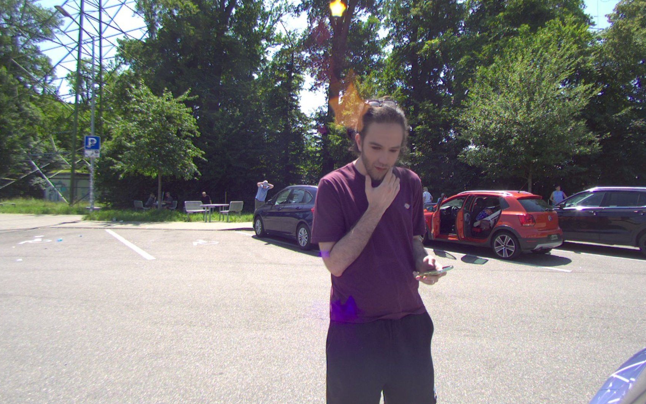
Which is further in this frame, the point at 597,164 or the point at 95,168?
the point at 95,168

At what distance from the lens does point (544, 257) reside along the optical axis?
837 cm

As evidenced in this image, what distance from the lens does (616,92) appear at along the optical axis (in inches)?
831

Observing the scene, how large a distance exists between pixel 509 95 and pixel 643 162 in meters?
9.75

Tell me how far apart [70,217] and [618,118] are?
28.5m

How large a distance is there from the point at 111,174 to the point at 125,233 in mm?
19673

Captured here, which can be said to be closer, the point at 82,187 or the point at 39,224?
the point at 39,224

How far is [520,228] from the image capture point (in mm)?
8098

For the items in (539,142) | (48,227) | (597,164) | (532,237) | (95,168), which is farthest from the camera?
(95,168)

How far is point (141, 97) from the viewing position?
1753cm

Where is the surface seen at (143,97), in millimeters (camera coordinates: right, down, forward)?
(-8655, -4846, 17992)

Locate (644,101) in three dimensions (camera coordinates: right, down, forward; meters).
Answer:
(17.50, -5.28, 20.50)

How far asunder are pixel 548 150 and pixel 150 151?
18803mm

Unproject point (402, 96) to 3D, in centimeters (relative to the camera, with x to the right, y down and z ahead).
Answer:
(31, -39, 145)

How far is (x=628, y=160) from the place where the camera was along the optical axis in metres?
20.4

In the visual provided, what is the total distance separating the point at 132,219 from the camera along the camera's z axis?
16.4 m

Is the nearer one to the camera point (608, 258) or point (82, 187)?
point (608, 258)

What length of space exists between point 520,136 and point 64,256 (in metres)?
18.6

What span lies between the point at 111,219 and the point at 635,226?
59.7 feet

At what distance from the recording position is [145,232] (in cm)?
1257

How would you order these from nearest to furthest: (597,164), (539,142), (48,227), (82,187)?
(48,227)
(539,142)
(597,164)
(82,187)

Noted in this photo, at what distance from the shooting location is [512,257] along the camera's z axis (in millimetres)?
8258

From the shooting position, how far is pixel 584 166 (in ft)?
67.3
